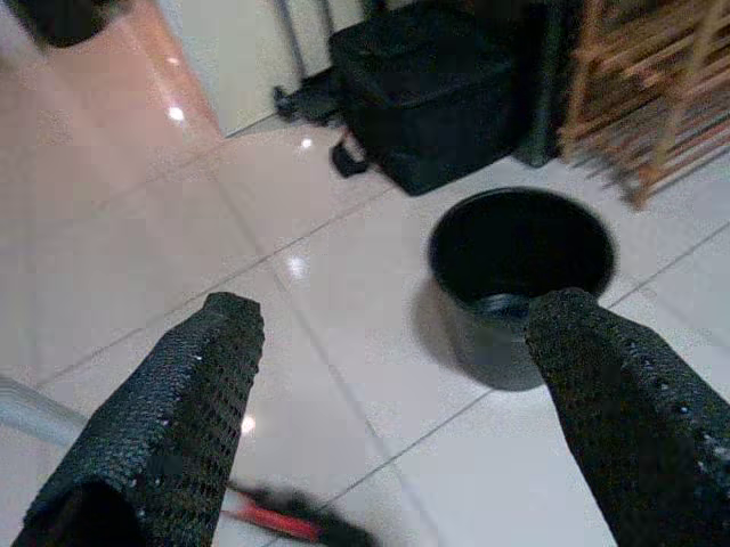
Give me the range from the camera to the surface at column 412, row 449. ~71.7 centimeters.
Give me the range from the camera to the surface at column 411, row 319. ~85.0 centimeters.
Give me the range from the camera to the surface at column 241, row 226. ~109.6 centimeters.
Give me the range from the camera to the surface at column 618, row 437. ~7.1 centimeters.
